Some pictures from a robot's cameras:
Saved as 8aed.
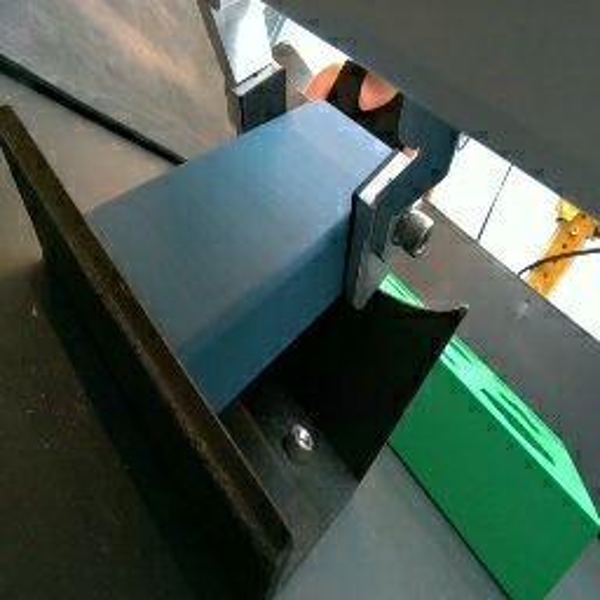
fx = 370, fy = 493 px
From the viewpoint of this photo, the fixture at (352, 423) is 0.152 m away.
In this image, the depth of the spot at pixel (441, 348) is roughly 0.138 m.
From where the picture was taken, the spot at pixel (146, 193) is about 0.105 m away.
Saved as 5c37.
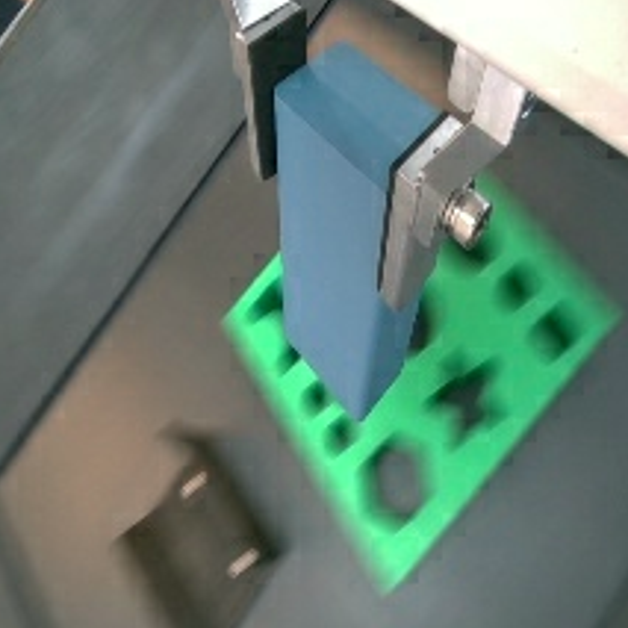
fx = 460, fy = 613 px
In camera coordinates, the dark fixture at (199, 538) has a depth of 0.442 m.
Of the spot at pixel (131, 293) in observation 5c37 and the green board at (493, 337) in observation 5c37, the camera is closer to the green board at (493, 337) in observation 5c37.
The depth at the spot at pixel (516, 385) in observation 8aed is 0.488 m.
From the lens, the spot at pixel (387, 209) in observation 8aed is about 0.107 m away.
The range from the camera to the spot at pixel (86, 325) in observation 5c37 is 0.522 m.
